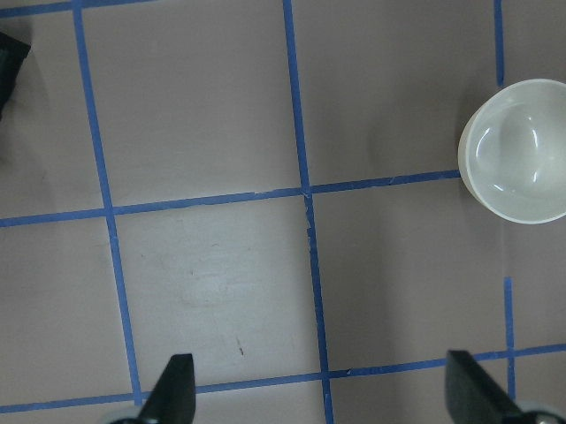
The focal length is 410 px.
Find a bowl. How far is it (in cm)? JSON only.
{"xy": [511, 149], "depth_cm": 49.2}
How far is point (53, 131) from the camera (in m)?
0.479
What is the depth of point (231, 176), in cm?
49.1
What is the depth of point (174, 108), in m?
0.480
